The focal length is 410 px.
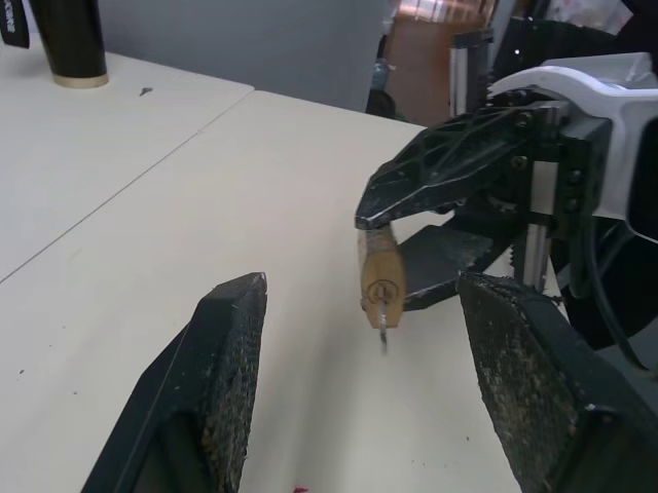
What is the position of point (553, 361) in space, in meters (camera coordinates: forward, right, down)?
(0.062, 0.035, 0.017)

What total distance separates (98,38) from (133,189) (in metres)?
0.27

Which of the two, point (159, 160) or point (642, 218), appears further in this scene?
point (159, 160)

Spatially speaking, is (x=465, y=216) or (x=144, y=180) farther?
(x=144, y=180)

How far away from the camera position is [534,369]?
0.07m

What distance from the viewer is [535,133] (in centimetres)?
13.2

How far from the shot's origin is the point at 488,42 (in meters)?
0.15

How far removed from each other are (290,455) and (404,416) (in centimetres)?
6.5

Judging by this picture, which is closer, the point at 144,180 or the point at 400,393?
the point at 400,393

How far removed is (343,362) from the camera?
0.24m

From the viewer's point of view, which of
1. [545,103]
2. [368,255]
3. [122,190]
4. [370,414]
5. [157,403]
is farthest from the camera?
[122,190]

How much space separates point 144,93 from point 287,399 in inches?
18.23

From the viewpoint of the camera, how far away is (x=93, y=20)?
1.542ft

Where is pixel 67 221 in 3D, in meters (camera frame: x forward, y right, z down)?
(0.306, -0.199, -0.021)

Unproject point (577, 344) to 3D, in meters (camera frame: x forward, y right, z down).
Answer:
(0.064, 0.040, 0.015)

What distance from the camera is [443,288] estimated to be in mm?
122

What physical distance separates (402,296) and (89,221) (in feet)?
0.96

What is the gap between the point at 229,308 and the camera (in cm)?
7.6

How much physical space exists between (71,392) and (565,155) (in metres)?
0.25

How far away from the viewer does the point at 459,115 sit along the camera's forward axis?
0.465ft

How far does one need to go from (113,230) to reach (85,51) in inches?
12.23

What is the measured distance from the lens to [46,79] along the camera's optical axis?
0.51m

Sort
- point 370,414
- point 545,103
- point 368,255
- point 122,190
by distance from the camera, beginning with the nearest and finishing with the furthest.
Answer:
point 368,255 → point 545,103 → point 370,414 → point 122,190
